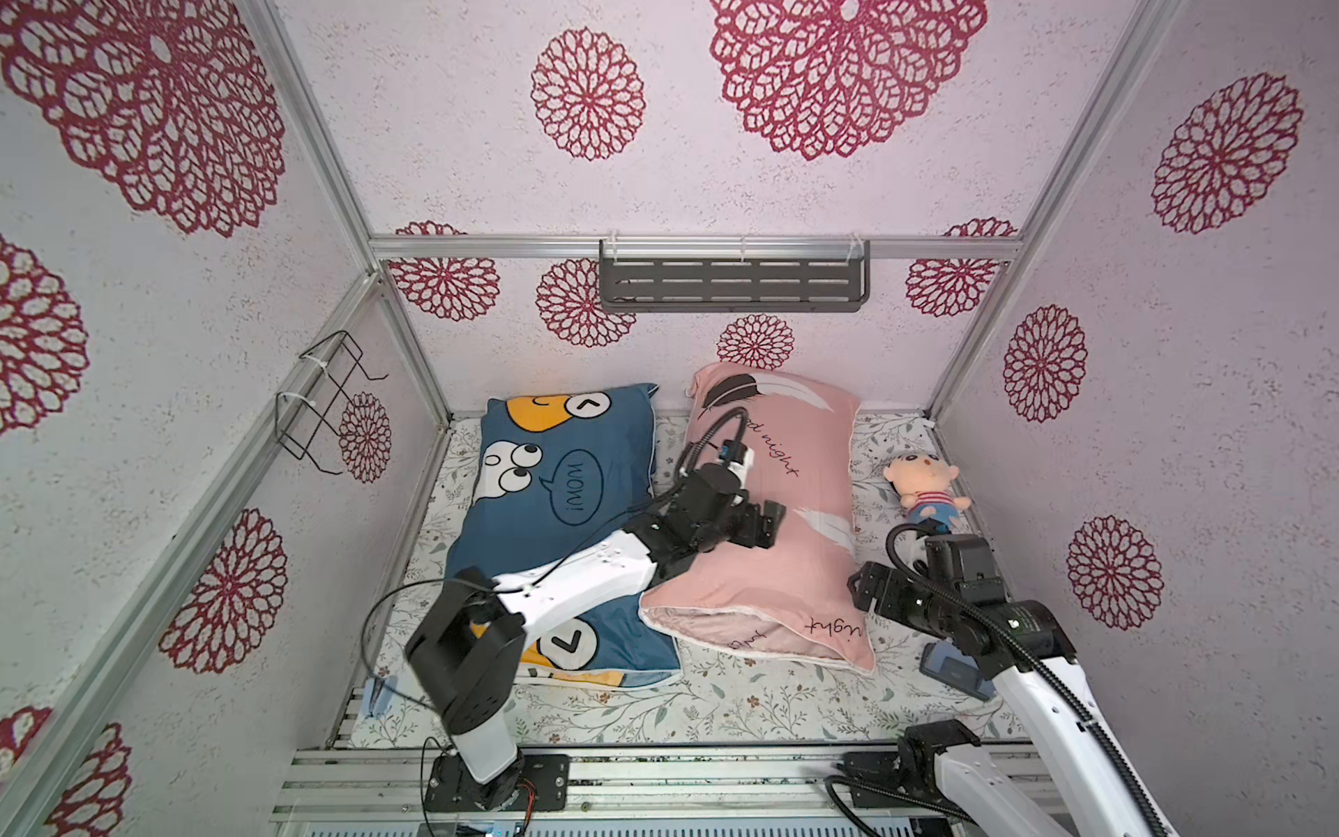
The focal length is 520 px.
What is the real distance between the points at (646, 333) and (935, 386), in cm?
69.5
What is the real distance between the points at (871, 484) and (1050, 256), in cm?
51.7
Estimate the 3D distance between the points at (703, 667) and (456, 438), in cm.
75.3
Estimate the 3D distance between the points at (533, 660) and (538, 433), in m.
0.456
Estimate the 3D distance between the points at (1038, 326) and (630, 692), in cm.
97.1
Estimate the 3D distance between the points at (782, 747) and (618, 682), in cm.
27.2
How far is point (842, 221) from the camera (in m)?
0.930
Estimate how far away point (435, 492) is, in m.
1.103
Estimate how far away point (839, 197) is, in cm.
89.7
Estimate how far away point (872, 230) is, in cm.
94.9
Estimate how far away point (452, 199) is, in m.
0.895
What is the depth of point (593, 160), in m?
0.848
